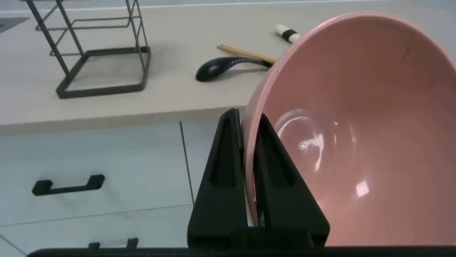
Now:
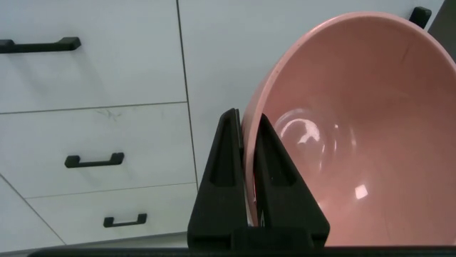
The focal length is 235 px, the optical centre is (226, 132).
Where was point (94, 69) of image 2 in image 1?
[113, 193]
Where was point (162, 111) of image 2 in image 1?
[170, 212]
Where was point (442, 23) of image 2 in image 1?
hidden
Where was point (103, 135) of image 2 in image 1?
[120, 229]
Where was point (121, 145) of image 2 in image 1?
[135, 234]
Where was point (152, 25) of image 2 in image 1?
[162, 165]
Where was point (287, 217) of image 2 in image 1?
on the gripper
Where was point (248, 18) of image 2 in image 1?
hidden
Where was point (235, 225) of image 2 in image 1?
on the gripper
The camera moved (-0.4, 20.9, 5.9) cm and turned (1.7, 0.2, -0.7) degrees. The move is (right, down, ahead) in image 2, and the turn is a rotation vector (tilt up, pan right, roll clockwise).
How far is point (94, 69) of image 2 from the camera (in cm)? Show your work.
Same point in image 1: (113, 193)
Lens distortion: small
Corrected for the turn = (113, 193) rotated by (-1.7, -0.2, 0.7) degrees = (110, 199)
Parallax in y = 199 - 69 = 130 px
Pixels from centre = 199 - 132 = 67 px
Depth = (focal length * move down - pixels from centre * move ahead) / parallax = (235 * 20.9 - 67 * 5.9) / 130 = (4911.5 - 395.3) / 130 = 4516.2 / 130 = 34.7 cm
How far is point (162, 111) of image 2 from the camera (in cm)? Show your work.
Same point in image 1: (170, 212)
Lens distortion: small
Corrected for the turn = (170, 212) rotated by (-1.7, -0.2, 0.7) degrees = (168, 219)
Parallax in y = 219 - 111 = 108 px
Pixels from centre = 219 - 132 = 87 px
Depth = (focal length * move down - pixels from centre * move ahead) / parallax = (235 * 20.9 - 87 * 5.9) / 108 = (4911.5 - 513.3) / 108 = 4398.2 / 108 = 40.7 cm
